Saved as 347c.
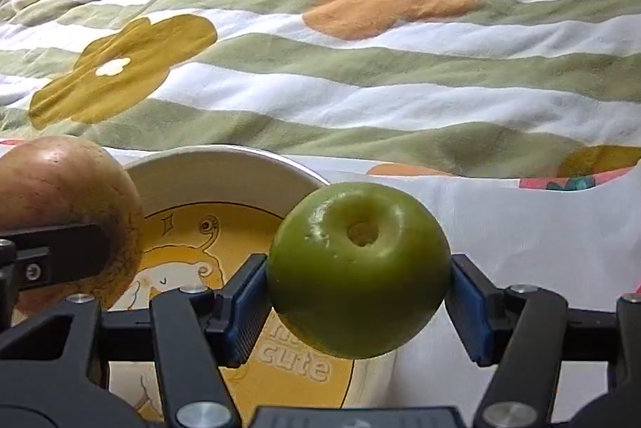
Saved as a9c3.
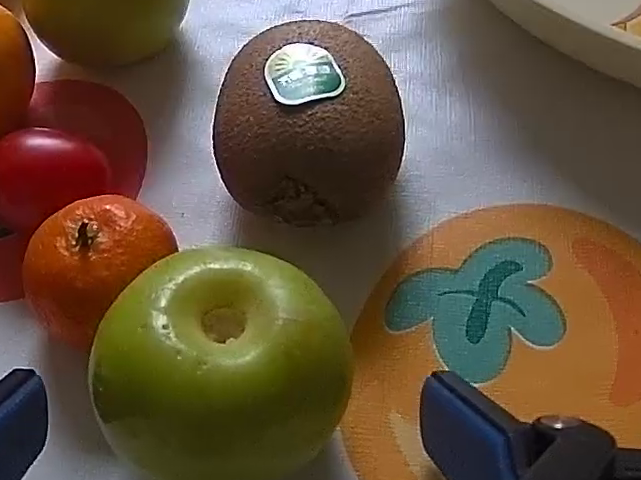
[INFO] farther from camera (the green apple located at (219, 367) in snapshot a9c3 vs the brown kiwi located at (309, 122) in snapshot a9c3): The brown kiwi
